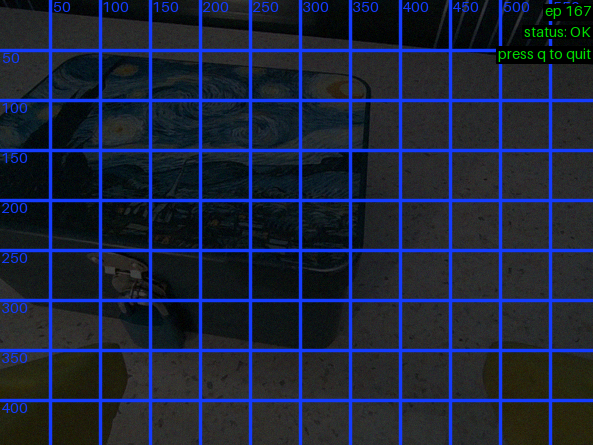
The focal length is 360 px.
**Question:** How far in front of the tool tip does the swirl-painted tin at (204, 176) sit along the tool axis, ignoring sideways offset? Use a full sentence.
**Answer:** Depth-wise, along the approach, the swirl-painted tin at (204, 176) lies in front of the fingers by 7.0cm.

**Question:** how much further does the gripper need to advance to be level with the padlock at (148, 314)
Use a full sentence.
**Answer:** The approach depth from the fingertips to the padlock at (148, 314) is about 5.5cm.

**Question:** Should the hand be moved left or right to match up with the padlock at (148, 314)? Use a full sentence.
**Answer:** With the gripper as reference, the padlock at (148, 314) sits to the left.

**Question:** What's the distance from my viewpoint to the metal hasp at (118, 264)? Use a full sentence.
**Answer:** Seen from the camera, the metal hasp at (118, 264) lies at a depth of 13.2cm.

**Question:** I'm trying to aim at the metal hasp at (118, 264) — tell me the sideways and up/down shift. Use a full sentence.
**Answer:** The alignment correction needed for the metal hasp at (118, 264) in the gripper's frame is 6.7cm left and 0.1cm up.

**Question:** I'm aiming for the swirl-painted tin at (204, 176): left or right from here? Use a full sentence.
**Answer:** To reach the swirl-painted tin at (204, 176), the hand has to go left.

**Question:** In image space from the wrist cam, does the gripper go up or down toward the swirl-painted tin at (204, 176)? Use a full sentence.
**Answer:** To aim directly at the swirl-painted tin at (204, 176), the end effector must shift, in its own camera frame, up.

